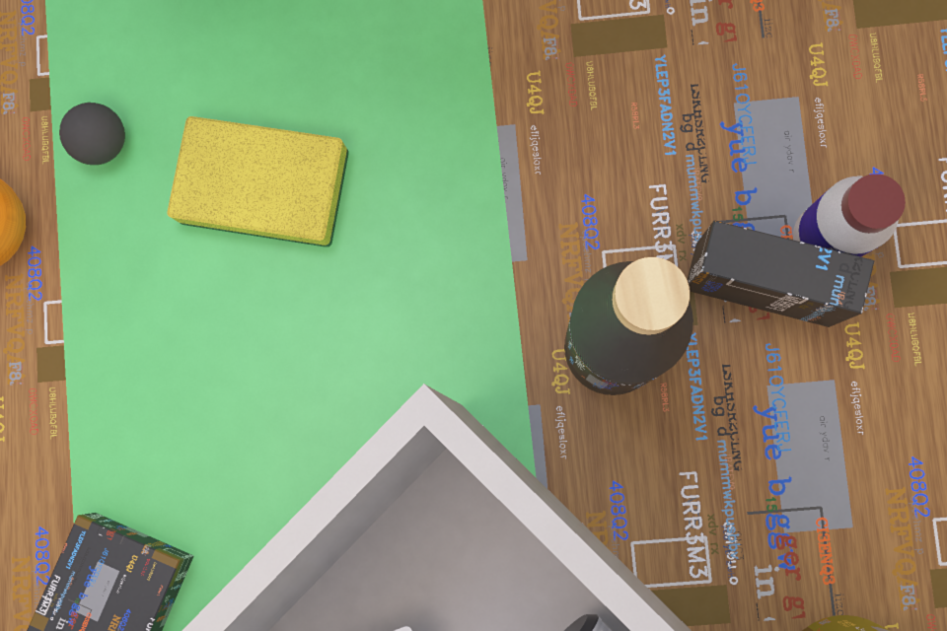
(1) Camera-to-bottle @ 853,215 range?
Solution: 56.0 cm
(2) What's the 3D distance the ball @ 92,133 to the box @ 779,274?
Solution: 42.4 cm
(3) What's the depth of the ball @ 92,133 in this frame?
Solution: 65.2 cm
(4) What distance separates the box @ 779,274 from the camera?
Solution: 58.5 cm
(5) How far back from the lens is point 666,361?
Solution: 50.3 cm
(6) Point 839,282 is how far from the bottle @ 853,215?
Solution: 4.2 cm
